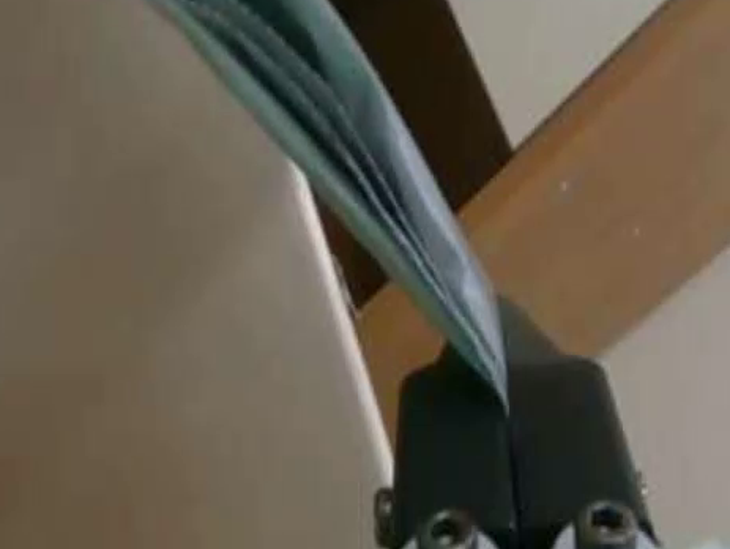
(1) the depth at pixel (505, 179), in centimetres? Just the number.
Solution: 38.3
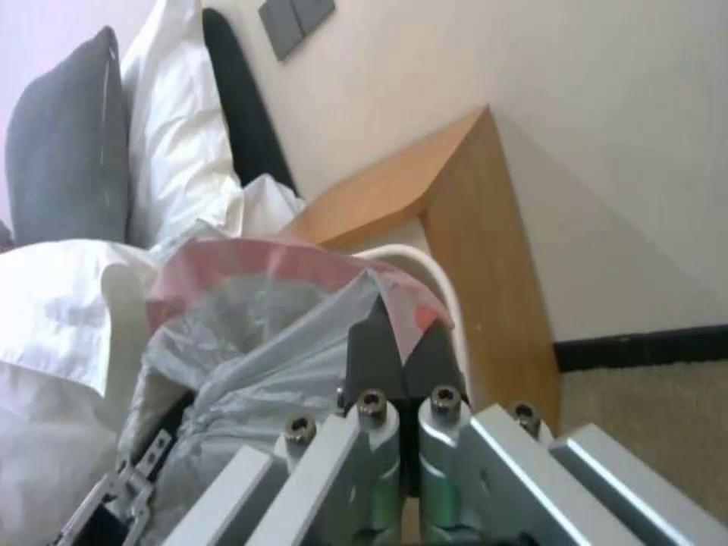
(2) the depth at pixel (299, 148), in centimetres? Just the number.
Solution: 86.9
